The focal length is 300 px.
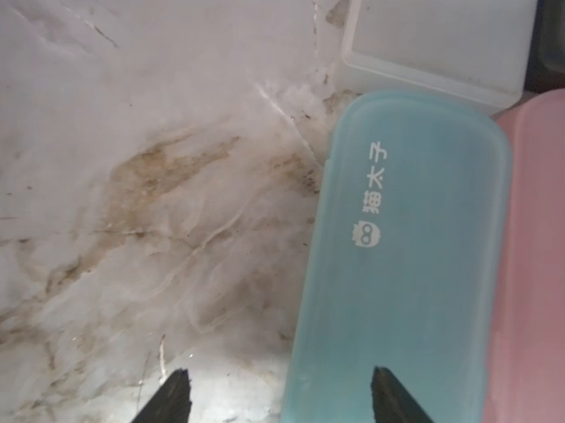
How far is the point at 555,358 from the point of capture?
0.119 meters

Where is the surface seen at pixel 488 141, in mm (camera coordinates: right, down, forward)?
(83, -26, 121)

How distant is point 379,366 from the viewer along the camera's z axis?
102 millimetres

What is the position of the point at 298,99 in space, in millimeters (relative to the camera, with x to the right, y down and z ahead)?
(7, -47, 134)

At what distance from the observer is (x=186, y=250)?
0.128 m

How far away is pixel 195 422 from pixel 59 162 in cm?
11.7

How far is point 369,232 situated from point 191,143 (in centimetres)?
8.3

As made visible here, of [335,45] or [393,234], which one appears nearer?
[393,234]

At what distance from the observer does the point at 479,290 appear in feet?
0.387

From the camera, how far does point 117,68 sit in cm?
13.1

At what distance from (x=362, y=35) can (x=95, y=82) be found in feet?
0.369

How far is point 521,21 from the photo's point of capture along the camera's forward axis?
0.387ft

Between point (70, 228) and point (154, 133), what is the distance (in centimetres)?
5.1

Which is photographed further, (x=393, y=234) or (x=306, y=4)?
(x=306, y=4)

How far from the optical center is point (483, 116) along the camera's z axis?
12.2 cm

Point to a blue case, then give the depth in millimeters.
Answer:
(402, 273), 115 millimeters

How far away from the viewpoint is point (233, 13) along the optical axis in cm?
13.5
